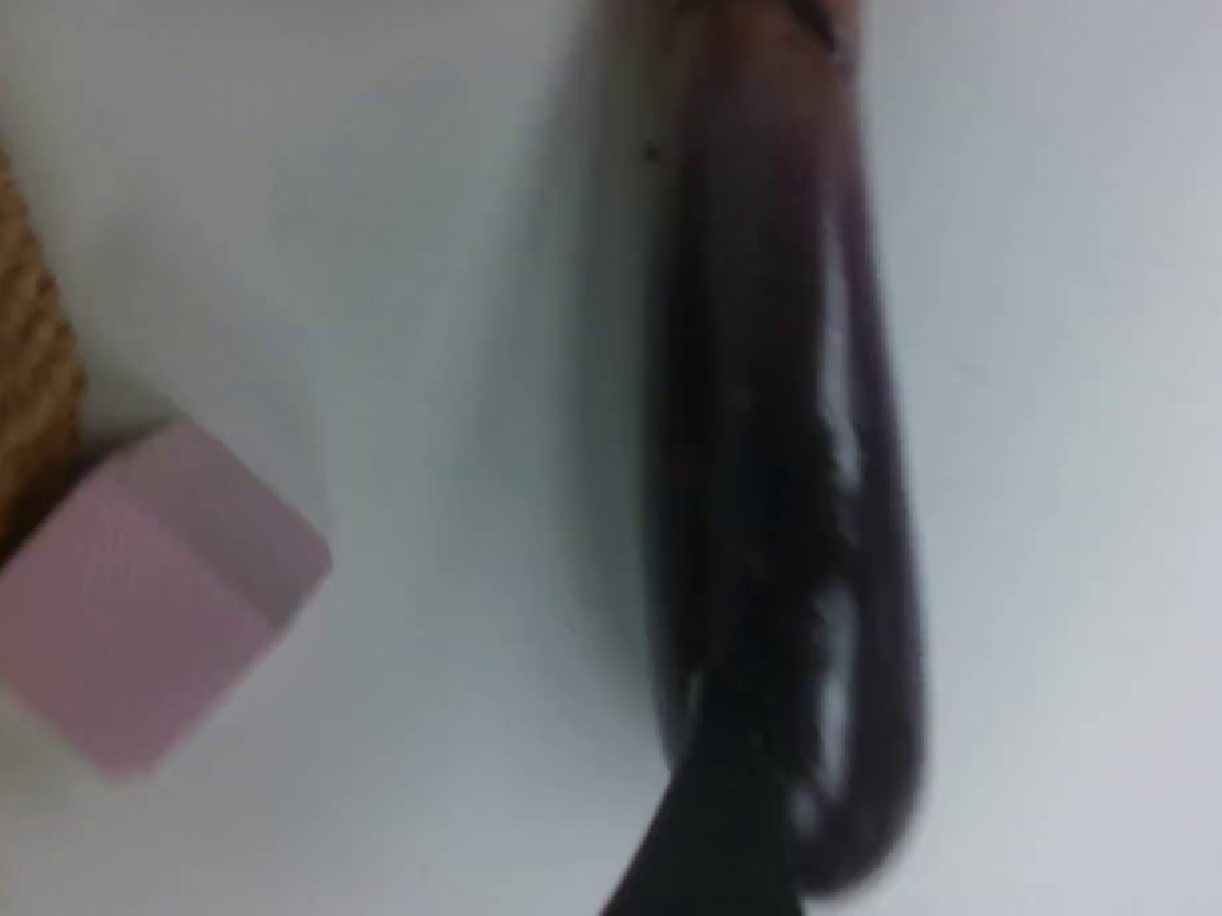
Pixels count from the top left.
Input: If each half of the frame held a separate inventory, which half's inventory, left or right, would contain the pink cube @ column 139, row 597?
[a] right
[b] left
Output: b
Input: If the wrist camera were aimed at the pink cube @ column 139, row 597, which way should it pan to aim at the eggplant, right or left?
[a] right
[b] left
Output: a
